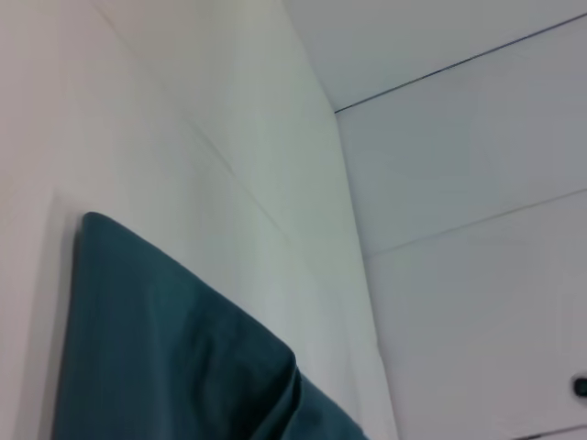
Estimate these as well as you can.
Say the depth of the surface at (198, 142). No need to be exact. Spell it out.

fifty centimetres

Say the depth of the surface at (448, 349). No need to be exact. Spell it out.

ninety-seven centimetres

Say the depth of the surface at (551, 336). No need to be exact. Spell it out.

ninety-one centimetres

